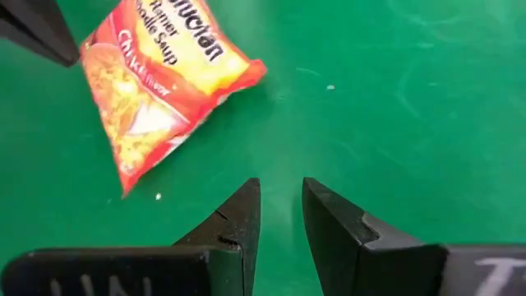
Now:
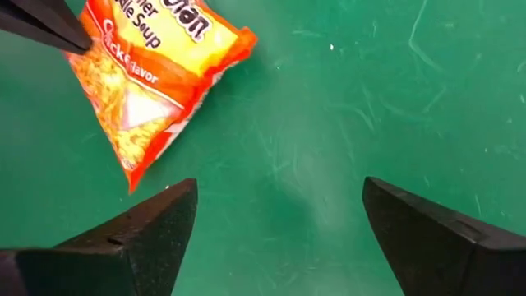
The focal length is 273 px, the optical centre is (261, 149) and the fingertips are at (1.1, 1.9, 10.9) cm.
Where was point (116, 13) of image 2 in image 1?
[139, 29]
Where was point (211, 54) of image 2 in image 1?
[222, 78]
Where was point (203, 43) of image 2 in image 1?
[216, 67]
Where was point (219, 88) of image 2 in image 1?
[223, 110]
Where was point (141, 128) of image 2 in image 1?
[145, 136]
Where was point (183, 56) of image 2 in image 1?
[196, 75]
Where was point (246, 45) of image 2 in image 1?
[254, 75]
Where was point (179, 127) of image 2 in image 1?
[181, 139]
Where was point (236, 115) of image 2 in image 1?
[235, 136]
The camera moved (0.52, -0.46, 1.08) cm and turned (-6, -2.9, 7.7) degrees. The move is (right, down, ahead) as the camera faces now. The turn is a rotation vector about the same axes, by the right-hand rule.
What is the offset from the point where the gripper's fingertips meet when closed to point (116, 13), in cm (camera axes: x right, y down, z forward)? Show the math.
Same point in image 1: (139, 29)
Lens distortion: small
With the camera's turn undone = (139, 29) rotated by (6, 2.9, -7.7) degrees = (132, 14)
Parallax in x = 132 - 116 = 16 px
Pixels from centre = 132 - 261 = -129 px
Depth = (focal length * move right - pixels from centre * move ahead) / parallax = (273 * 0.52 - (-129) * 1.08) / 16 = (141.96 - (-139.32)) / 16 = 281.28 / 16 = 17.6 cm
Right of the camera: about -9.5 cm
Down from the camera: about -8.9 cm
Offset = (right, down, depth) - fingertips = (-9.5, -8.9, 17.6) - (1.1, 1.9, 10.9) = (-10.6, -10.8, 6.7) cm
If I closed now, would that point be between the fingertips? no
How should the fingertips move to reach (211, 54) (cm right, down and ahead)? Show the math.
Same point in image 1: (222, 78)
Lens distortion: small
With the camera's turn undone = (222, 78) rotated by (6, 2.9, -7.7) degrees = (224, 52)
Parallax in x = 224 - 211 = 13 px
Pixels from centre = 224 - 261 = -37 px
Depth = (focal length * move right - pixels from centre * move ahead) / parallax = (273 * 0.52 - (-37) * 1.08) / 13 = (141.96 - (-39.96)) / 13 = 181.92 / 13 = 14.0 cm
Right of the camera = (x - centre x) * depth / focal length = (211 - 261) * 14.0 / 273 = -2.6 cm
Down from the camera = (y - centre y) * depth / focal length = (54 - 149) * 14.0 / 273 = -4.9 cm
Offset = (right, down, depth) - fingertips = (-2.6, -4.9, 14.0) - (1.1, 1.9, 10.9) = (-3.7, -6.8, 3.1) cm
If I closed now, would that point be between the fingertips? no
